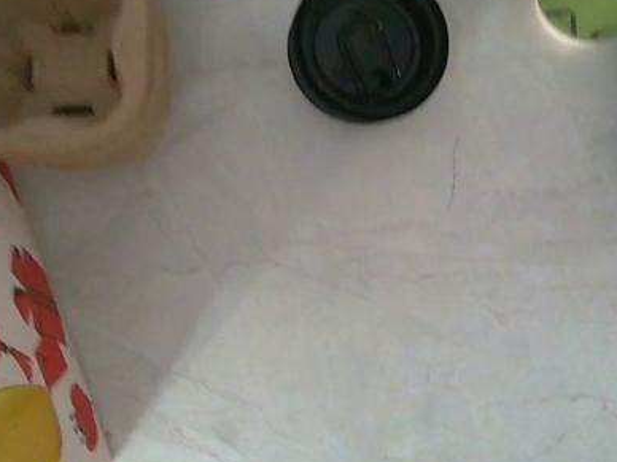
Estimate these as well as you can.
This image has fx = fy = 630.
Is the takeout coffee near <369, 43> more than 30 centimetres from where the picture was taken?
Yep
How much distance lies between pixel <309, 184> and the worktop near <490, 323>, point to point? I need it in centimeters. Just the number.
13.7
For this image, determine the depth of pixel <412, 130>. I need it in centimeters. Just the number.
38.0
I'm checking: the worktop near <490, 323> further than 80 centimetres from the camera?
Nope
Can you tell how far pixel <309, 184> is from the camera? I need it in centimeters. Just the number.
38.3
